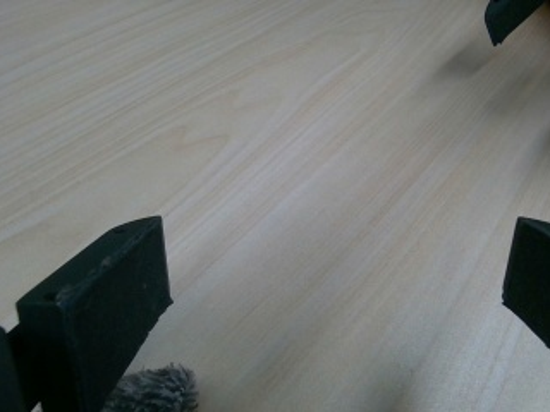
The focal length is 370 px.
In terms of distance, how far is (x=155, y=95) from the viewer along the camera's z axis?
0.700ft

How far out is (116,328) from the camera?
0.245ft

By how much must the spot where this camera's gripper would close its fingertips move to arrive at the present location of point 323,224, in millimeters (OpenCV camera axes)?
(3, 0, 49)

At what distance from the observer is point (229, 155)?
0.185 m

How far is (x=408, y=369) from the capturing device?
12.5 cm

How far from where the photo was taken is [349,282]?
0.475 ft

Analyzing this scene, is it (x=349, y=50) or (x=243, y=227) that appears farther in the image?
(x=349, y=50)

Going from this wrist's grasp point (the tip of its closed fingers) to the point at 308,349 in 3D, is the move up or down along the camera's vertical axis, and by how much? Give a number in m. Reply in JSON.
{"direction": "down", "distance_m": 0.043}

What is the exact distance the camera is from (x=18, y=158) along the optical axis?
186 mm

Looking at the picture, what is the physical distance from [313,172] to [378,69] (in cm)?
9.5

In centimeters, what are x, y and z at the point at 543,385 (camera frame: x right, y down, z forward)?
(9.2, 6.2, 12.0)

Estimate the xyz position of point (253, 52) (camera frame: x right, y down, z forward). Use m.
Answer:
(-0.013, -0.097, 0.238)

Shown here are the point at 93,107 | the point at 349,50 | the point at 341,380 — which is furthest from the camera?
the point at 349,50

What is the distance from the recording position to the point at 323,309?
0.139 meters

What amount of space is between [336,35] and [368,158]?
4.47 inches

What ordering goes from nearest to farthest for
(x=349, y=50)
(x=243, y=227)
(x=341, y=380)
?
1. (x=341, y=380)
2. (x=243, y=227)
3. (x=349, y=50)

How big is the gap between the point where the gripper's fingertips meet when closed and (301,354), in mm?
48

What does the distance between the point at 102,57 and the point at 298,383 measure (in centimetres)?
21.8

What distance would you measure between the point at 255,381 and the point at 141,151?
121 mm

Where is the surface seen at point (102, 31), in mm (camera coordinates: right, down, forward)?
(-112, -114, 252)

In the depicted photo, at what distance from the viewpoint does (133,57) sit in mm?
235

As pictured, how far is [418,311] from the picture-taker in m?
0.137

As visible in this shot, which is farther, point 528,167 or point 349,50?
point 349,50

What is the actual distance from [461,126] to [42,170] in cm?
21.2

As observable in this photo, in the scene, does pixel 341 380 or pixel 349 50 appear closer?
pixel 341 380

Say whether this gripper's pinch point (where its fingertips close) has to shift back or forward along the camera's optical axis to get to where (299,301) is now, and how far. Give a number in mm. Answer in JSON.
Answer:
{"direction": "forward", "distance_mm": 28}

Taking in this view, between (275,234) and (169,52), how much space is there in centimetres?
14.9
